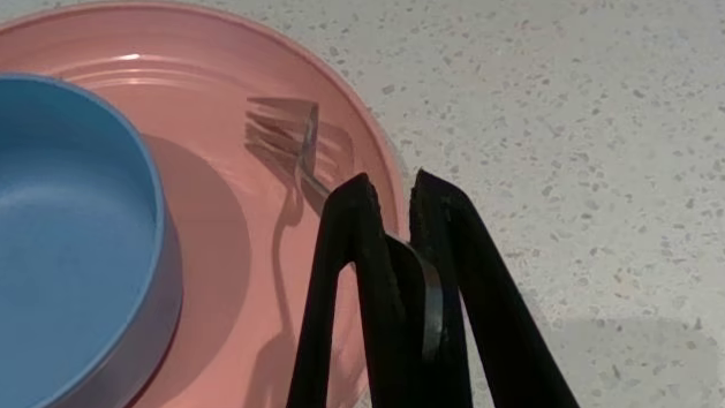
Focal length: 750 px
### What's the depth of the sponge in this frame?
not in view

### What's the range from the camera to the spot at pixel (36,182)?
roughly 26.8 centimeters

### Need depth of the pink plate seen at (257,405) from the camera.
roughly 23.7 centimeters

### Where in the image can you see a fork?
(291,141)

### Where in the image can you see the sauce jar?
no sauce jar in view

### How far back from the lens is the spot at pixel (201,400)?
roughly 23.8 centimeters

